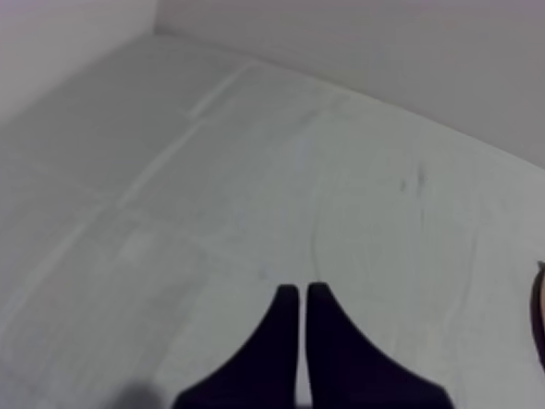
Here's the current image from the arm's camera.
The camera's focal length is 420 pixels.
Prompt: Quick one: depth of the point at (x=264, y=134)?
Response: Roughly 20 inches.

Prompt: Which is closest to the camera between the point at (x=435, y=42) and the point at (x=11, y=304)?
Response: Looks like the point at (x=11, y=304).

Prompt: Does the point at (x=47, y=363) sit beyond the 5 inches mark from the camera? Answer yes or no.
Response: Yes

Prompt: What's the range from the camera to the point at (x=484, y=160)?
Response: It's 23 inches away.

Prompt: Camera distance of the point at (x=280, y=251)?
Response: Its depth is about 15 inches.

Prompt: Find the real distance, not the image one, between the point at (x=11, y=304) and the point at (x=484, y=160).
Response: About 25 inches, straight-line.

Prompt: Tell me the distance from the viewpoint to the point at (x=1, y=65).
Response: About 16 inches from the camera.

